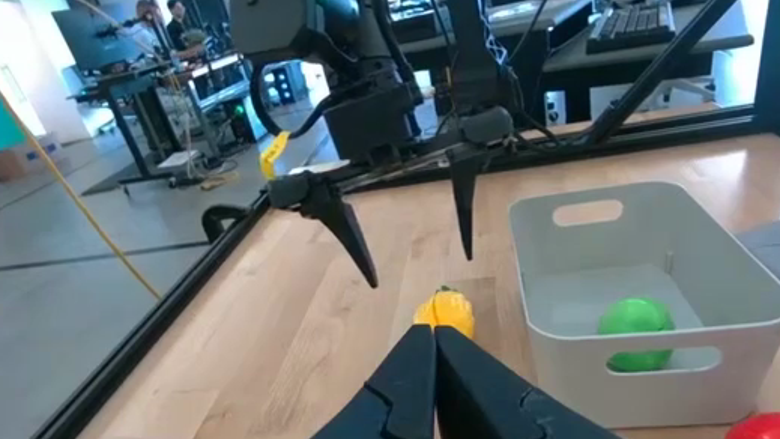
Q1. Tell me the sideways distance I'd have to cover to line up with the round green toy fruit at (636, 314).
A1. 148mm right, more or less.

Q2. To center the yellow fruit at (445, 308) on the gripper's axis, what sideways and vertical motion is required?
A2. Move the gripper 30mm right and 104mm down.

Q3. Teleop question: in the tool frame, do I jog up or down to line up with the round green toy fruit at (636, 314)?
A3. It's down.

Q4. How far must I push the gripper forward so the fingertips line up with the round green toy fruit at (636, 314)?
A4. The round green toy fruit at (636, 314): 188mm.

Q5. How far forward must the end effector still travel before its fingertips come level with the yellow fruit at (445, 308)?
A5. Still 246mm.

